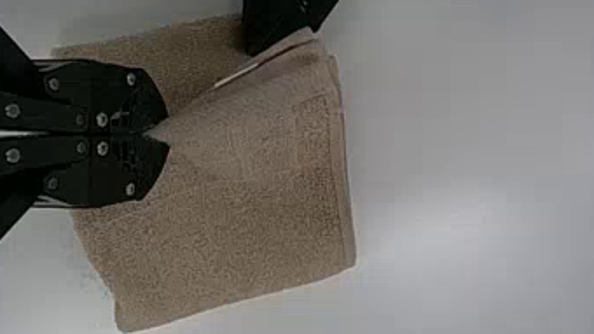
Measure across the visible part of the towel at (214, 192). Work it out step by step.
True size ≈ 20.9 cm
Edge pixels: (181, 25), (236, 301)
Size in pixels = sqrt((236 - 181)^2 + (301 - 25)^2) = 281 px
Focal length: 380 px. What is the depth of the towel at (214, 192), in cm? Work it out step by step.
Distance = focal length * true size / size in pixels = 380 * 20.9 / 281 = 28.3 cm
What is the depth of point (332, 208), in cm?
27.9
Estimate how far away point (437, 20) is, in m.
0.31
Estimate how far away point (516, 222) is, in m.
0.39
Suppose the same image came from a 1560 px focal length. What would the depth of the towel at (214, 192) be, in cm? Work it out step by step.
Distance = focal length * true size / size in pixels = 1560 * 20.9 / 281 = 116.0 cm
